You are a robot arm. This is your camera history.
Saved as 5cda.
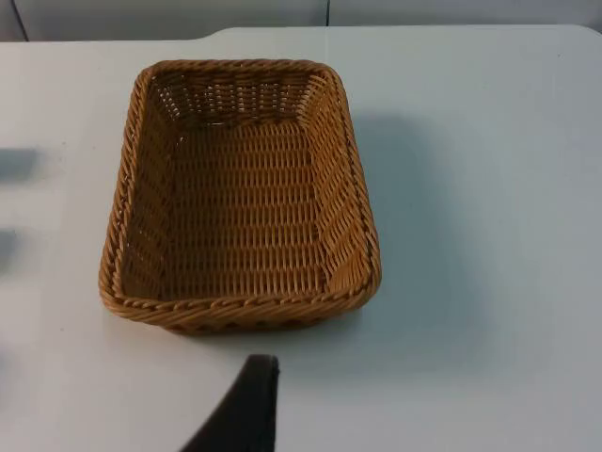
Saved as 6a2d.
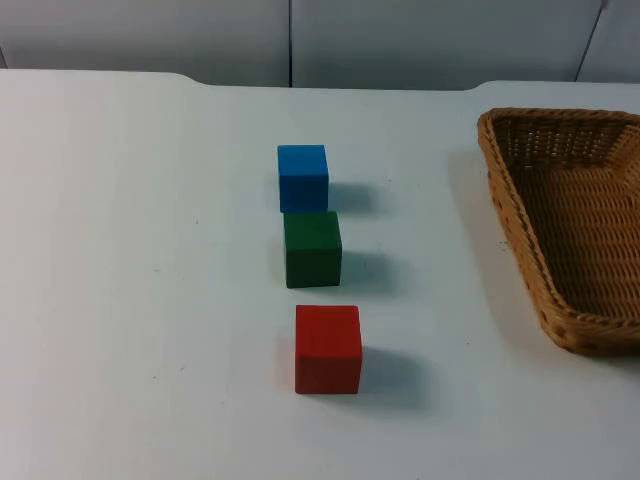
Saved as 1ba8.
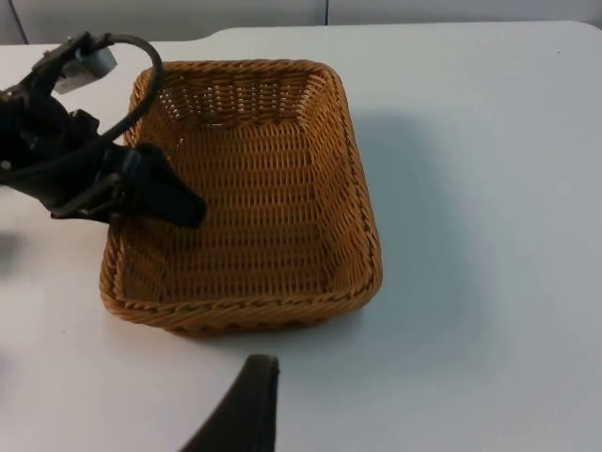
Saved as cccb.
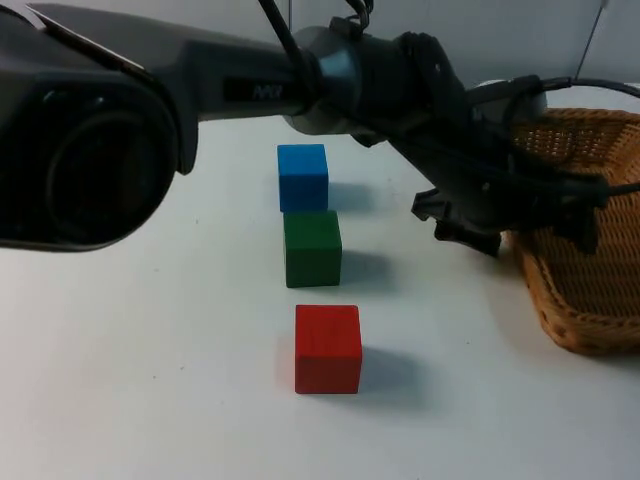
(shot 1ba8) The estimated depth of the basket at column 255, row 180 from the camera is 55.8cm.
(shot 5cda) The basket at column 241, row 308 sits 39.8cm from the camera.
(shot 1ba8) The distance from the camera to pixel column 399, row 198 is 54.9cm.
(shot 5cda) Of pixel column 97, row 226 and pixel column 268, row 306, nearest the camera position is pixel column 268, row 306.
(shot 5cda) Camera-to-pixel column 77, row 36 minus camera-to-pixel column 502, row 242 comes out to 27.7cm.
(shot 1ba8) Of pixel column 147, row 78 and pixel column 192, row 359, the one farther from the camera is pixel column 147, row 78.
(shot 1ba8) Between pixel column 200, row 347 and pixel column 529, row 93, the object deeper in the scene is pixel column 529, row 93.
